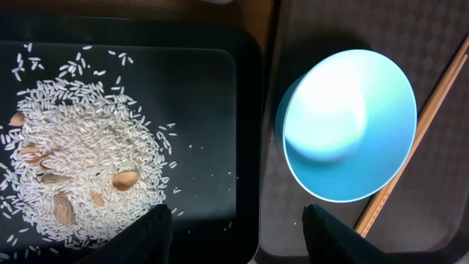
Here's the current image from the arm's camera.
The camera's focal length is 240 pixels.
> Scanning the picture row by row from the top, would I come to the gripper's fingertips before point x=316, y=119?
no
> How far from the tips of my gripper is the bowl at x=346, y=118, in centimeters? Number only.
18.1
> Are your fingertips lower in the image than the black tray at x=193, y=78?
yes
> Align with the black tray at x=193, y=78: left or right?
left
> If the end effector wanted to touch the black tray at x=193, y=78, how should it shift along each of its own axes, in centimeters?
3.5 left, 2.6 up, 12.4 forward
